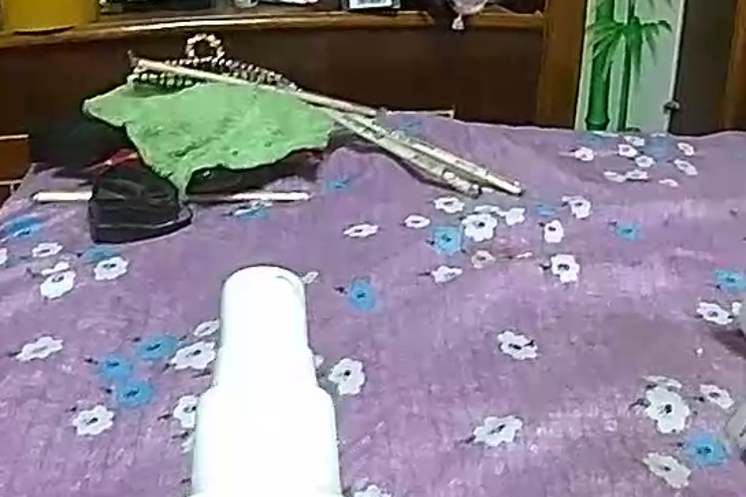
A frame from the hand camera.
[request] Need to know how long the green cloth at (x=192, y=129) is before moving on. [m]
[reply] about 0.142m
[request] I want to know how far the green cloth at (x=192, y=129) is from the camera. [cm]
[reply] about 57.7cm
